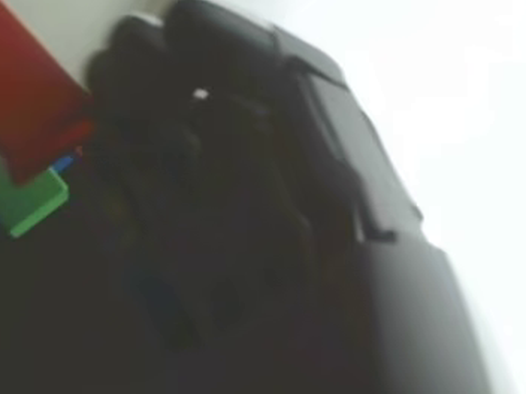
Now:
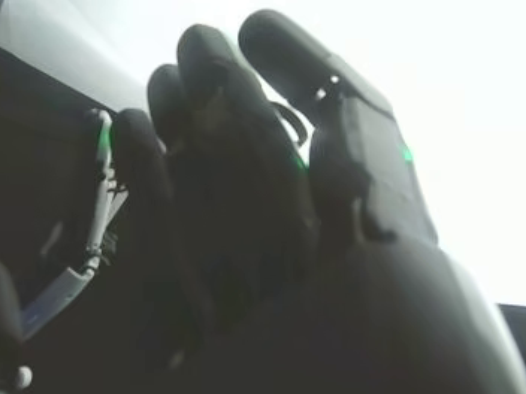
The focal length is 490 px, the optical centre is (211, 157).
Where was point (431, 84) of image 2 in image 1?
out of view
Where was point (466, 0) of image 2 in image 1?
out of view
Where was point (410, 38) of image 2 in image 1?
out of view
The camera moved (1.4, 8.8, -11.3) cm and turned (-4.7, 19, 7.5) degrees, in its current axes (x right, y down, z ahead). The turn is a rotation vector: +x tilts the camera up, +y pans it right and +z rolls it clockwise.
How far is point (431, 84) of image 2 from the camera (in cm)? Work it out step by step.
In image 1: out of view, so can't triangulate
Depth ≈ 50.0 cm
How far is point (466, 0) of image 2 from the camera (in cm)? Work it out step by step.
In image 1: out of view, so can't triangulate
Depth ≈ 42.2 cm
